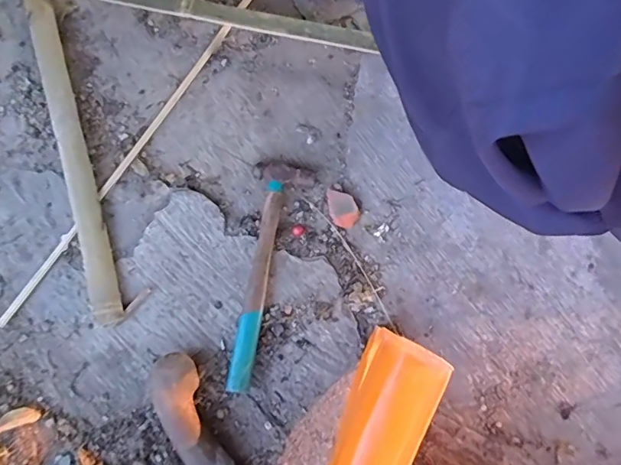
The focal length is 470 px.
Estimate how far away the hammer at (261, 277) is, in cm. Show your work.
Opposite edges: (285, 163), (245, 390)
Real size parallel to the image plane ≈ 28.4 cm
Apparent size = √((285 - 245)² + (390 - 163)²) = 230 px
Distance = focal length × real size / apparent size = 470 × 28.4 / 230 = 58.0 cm
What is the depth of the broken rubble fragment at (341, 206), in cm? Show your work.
Opposite edges: (328, 188), (348, 228)
Real size parallel to the image plane ≈ 5.8 cm
Apparent size = √((348 - 328)² + (228 - 188)²) = 45 px
Distance = focal length × real size / apparent size = 470 × 5.8 / 45 = 60.6 cm
